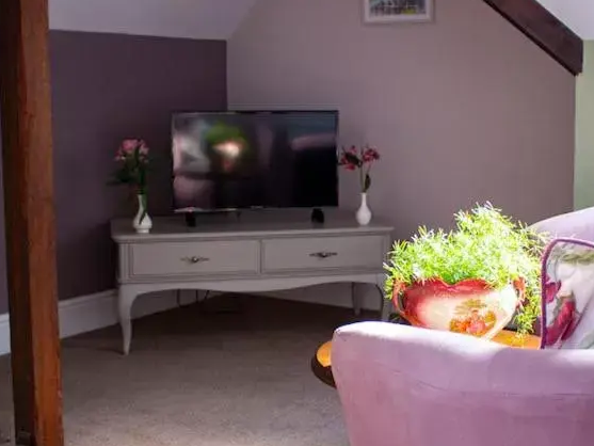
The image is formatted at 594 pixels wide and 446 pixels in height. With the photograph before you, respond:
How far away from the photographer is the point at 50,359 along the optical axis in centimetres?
376

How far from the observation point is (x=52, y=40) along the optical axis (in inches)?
209

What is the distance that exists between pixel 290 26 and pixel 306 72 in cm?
26

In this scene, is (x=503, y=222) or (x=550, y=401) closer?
(x=550, y=401)

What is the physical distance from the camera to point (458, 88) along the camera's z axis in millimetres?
5548

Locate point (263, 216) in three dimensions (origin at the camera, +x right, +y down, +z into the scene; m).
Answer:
(-0.17, -0.04, 5.81)

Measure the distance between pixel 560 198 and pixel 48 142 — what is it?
263 cm

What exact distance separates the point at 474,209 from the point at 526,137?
45 centimetres

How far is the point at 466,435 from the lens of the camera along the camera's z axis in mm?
1805

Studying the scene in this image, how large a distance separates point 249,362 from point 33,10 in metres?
1.96

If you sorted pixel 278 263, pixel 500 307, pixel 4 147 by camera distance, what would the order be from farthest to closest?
1. pixel 278 263
2. pixel 4 147
3. pixel 500 307

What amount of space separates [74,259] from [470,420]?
399 centimetres

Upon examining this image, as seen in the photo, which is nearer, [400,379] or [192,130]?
[400,379]

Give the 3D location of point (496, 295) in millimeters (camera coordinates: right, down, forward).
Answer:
(459, 166, 2549)

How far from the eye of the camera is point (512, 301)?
2.60 metres

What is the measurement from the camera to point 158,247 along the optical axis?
5165mm

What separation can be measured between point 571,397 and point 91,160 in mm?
4211

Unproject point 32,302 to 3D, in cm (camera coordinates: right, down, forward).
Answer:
(-85, 26, 367)

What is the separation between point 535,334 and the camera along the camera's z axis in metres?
2.97

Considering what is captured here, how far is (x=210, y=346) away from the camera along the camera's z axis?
206 inches

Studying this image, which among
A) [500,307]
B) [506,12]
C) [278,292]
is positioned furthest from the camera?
[278,292]

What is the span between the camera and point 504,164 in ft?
17.9

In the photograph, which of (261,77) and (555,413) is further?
(261,77)
